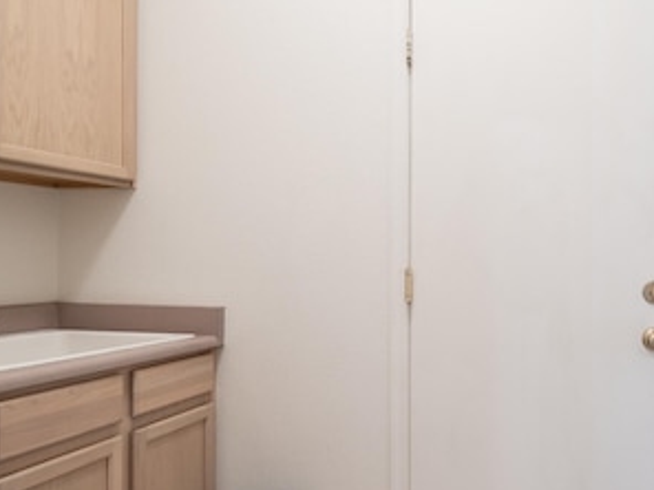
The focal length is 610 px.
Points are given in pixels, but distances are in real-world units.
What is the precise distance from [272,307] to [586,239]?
1045mm

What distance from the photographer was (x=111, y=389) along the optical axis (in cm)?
177

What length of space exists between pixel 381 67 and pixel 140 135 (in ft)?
2.93

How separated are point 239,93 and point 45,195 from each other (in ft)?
2.59

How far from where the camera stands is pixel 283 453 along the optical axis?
208 cm

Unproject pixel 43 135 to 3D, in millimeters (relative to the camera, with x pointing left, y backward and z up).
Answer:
(789, -1969, 315)

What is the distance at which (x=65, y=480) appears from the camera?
1.65 meters

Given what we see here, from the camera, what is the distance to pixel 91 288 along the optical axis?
7.78ft

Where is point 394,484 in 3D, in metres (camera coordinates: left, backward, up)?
(-0.22, -1.93, -0.76)

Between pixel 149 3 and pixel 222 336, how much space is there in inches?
46.5

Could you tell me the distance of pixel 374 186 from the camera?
1.98 m

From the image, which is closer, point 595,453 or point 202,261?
point 595,453

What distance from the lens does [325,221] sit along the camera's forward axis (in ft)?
6.70

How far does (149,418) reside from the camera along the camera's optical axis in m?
1.90

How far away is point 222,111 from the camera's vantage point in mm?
2189

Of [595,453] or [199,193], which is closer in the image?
[595,453]

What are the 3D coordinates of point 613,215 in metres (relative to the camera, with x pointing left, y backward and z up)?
(-0.85, -1.69, 0.09)

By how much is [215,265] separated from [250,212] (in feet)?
0.72

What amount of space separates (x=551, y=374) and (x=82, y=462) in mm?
1281

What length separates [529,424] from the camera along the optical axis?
1.77 metres

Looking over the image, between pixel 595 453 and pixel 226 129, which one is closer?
pixel 595 453
